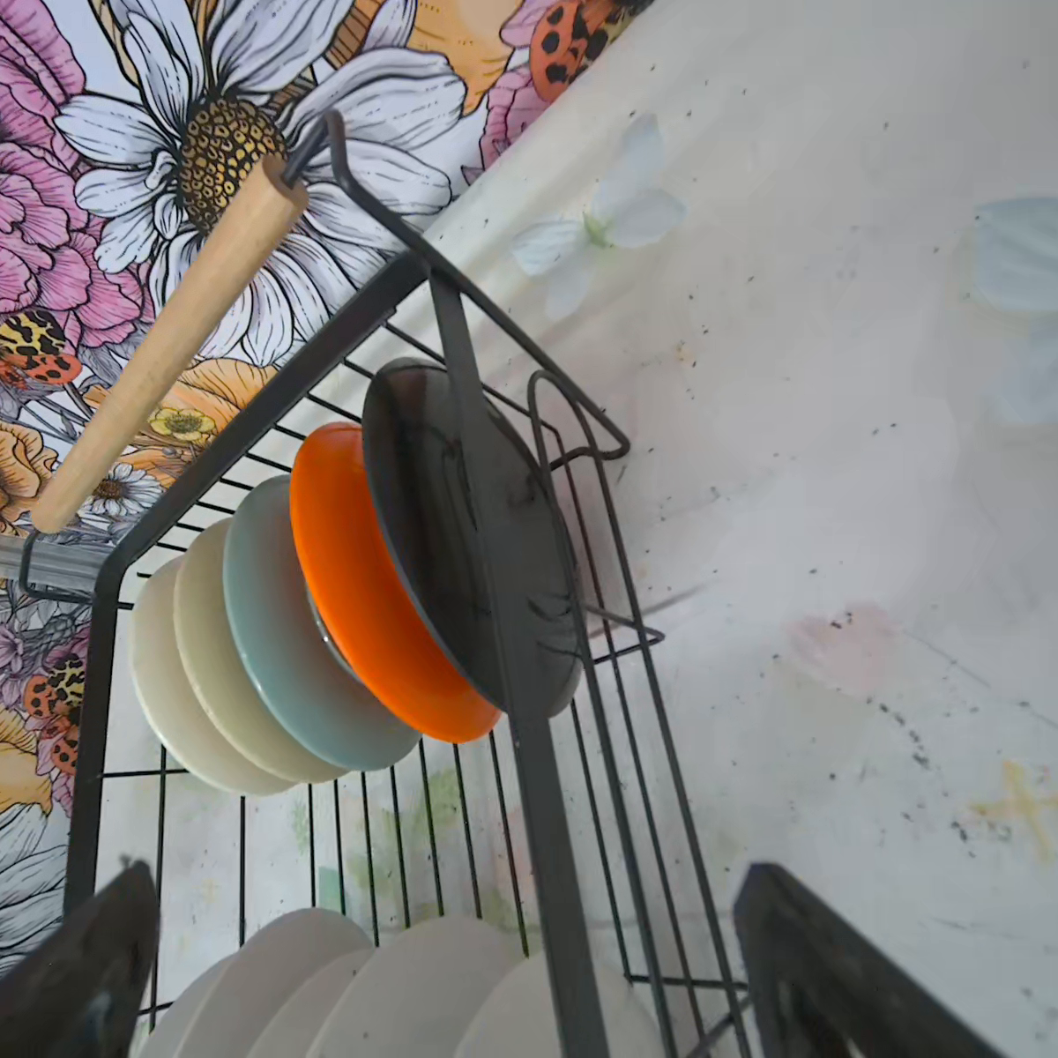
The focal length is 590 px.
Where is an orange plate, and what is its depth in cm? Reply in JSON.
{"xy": [352, 587], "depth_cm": 20.2}
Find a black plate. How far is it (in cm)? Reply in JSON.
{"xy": [415, 495], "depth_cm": 19.8}
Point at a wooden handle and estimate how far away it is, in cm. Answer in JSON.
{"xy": [168, 358], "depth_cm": 23.8}
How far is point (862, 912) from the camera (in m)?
0.21
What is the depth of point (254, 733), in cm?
26.4
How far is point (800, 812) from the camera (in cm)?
22.5
